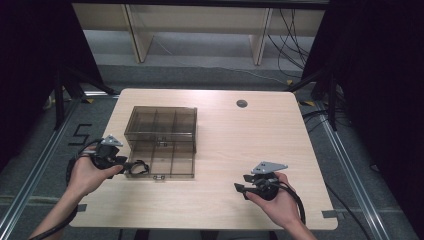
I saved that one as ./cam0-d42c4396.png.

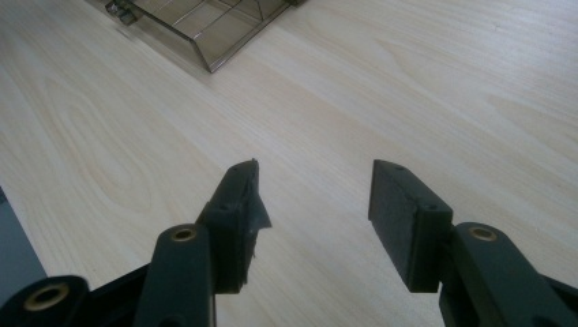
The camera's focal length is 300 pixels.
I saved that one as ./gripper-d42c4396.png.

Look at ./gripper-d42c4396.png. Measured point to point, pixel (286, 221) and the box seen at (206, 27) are 5.7 inches apart.
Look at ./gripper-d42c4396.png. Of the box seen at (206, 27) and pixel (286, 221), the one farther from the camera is the box seen at (206, 27).
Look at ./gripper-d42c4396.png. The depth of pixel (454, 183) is 6.4 inches.
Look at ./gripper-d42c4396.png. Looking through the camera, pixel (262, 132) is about 7.7 inches away.
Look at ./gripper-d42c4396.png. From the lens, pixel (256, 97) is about 8.3 inches away.
